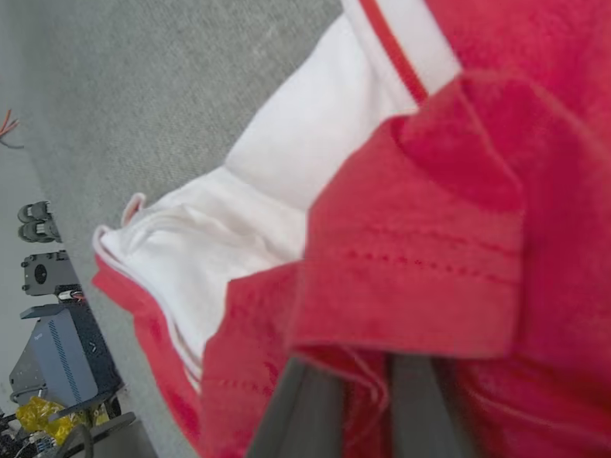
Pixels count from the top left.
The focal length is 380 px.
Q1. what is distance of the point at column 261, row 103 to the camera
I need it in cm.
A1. The range from the camera to the point at column 261, row 103 is 12.5 cm.

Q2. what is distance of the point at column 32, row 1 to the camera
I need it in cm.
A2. The range from the camera to the point at column 32, row 1 is 19.6 cm.

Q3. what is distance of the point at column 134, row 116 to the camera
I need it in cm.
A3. The range from the camera to the point at column 134, row 116 is 15.8 cm.

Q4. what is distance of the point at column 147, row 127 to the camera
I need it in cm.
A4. The range from the camera to the point at column 147, row 127 is 15.4 cm.

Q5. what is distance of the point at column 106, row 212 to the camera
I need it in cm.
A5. The range from the camera to the point at column 106, row 212 is 17.7 cm.

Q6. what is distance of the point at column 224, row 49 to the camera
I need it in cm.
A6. The range from the camera to the point at column 224, row 49 is 13.1 cm.

